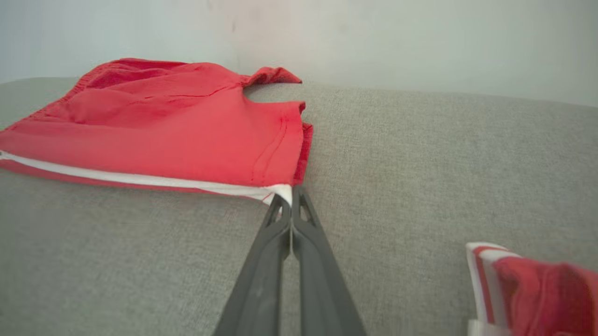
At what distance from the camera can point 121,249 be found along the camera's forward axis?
147 millimetres

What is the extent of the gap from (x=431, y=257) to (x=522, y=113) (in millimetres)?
178

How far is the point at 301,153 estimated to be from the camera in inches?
6.99

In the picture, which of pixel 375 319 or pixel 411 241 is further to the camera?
pixel 411 241

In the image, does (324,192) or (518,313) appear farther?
(324,192)

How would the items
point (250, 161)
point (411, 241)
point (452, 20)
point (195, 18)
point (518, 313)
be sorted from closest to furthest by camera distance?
point (518, 313), point (411, 241), point (250, 161), point (452, 20), point (195, 18)

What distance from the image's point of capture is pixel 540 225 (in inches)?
5.26

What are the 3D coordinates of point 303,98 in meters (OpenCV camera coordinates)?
(0.005, -0.070, 0.234)

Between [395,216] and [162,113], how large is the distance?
8.91 inches

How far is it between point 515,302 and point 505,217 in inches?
2.53

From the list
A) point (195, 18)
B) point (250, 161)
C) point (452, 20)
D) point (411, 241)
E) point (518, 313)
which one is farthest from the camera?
point (195, 18)

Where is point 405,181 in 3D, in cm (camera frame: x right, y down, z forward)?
(7.3, 1.0, 15.8)

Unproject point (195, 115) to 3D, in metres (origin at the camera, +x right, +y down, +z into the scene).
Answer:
(-0.091, -0.046, 0.201)

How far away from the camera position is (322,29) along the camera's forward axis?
0.336 metres

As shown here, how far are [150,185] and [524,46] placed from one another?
0.449 meters

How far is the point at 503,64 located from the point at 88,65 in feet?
2.703

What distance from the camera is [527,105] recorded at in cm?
20.9

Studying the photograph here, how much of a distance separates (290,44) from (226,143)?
27.0 cm

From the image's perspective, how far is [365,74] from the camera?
1.226 ft

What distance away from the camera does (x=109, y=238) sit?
6.01 inches

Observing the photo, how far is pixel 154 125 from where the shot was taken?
0.679 ft

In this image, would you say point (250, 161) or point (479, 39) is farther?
point (479, 39)

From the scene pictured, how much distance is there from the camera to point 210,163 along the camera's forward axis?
161mm
